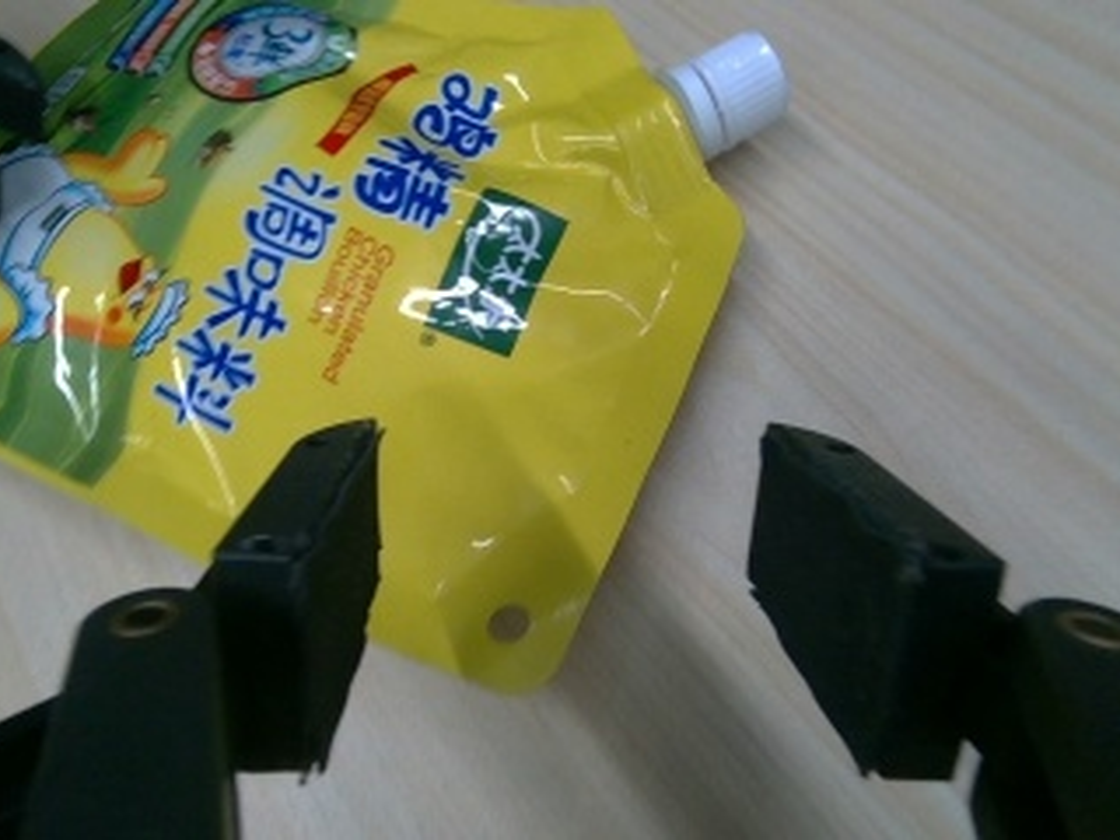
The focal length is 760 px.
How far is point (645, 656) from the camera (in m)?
0.136
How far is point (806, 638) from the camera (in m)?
0.087
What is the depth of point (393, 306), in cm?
15.5
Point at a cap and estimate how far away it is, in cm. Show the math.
Pixel: (726, 85)
Opposite edges: (708, 49), (756, 130)
Size in the image = sqrt((756 - 708)**2 + (130 - 49)**2) = 94 px
Physical size ~ 2.0 cm
Depth = focal length * physical size / size in the image = 760 * 2.0 / 94 = 16.2 cm
